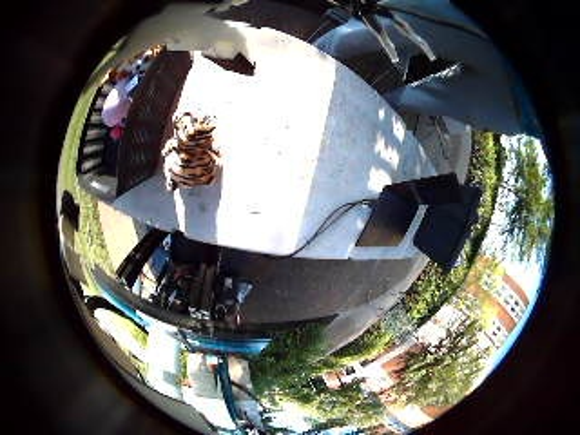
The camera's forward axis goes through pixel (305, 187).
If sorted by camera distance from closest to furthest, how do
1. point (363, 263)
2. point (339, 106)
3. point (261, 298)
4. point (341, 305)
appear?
point (339, 106) → point (261, 298) → point (363, 263) → point (341, 305)

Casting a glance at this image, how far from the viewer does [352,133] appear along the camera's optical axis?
33.9 cm

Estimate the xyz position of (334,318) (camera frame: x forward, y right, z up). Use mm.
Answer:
(1742, 513, -1937)

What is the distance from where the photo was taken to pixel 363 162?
379 millimetres

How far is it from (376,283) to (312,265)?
54.25 inches

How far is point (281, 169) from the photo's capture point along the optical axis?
0.311 m

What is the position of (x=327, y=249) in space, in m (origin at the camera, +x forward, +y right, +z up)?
(0.455, 0.083, -0.172)

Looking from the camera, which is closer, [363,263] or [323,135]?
[323,135]

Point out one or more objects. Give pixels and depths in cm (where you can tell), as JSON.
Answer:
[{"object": "striped tiger toy", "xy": [191, 149], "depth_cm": 17.8}, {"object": "dark slatted container", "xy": [149, 91]}, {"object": "pale table", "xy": [318, 127], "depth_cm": 30.6}]

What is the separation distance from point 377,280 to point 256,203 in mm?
2209

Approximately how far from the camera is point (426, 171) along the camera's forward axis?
530 mm

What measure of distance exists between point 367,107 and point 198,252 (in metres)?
0.805

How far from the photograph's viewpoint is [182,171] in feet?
0.588

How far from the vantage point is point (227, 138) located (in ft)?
0.818

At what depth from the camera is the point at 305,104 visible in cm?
27.8

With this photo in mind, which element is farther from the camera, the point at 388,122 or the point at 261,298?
the point at 261,298

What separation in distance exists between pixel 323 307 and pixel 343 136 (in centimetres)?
195.5

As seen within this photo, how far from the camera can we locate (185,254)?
434 millimetres
